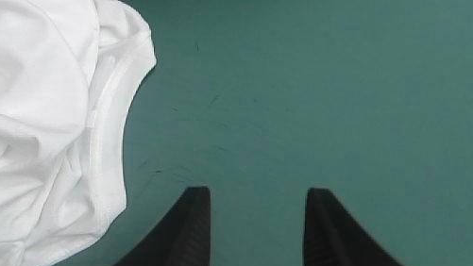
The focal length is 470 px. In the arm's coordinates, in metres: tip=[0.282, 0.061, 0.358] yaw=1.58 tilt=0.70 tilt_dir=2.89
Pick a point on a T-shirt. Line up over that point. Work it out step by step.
T-shirt: at (27, 83)
Going straight down, the gripper lands at: (180, 238)
Error right in the image ≈ -0.121 m
Error up in the image ≈ 0.107 m
Image right, in the arm's axes = (cos(yaw), sin(yaw)) = (cos(1.58), sin(1.58)) = (-0.009, 1.000)
Image up, in the arm's axes = (-sin(yaw), cos(yaw)) = (-1.000, -0.009)
Move = error right × image right + error up × image up = -0.121 × (-0.009, 1.000) + 0.107 × (-1.000, -0.009) = (-0.106, -0.122) m
Goal = tip + move = (0.282, 0.061) + (-0.106, -0.122) = (0.176, -0.061) m
Length of the move = √((-0.106)² + (-0.122)²) = 0.162 m
Lined up to begin with (within 0.02 m)? 0.162 ≥ 0.02, so no
